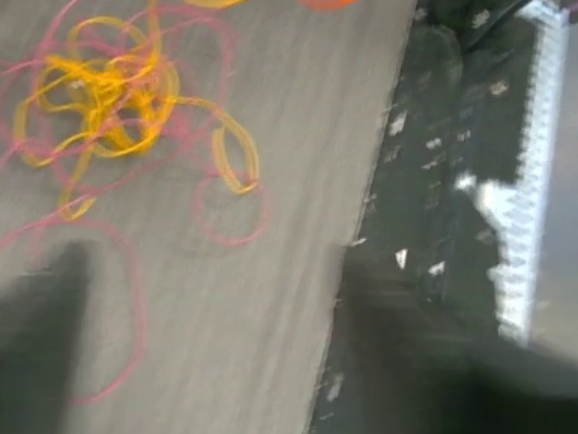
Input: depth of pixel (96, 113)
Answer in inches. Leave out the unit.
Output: 14.2
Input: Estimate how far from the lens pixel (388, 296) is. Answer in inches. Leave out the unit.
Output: 4.3
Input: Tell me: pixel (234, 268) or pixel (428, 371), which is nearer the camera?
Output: pixel (428, 371)
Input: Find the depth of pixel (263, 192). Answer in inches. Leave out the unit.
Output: 15.5
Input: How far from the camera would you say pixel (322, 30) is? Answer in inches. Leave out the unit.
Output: 17.4
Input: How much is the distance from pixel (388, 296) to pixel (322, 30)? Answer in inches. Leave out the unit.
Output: 14.2
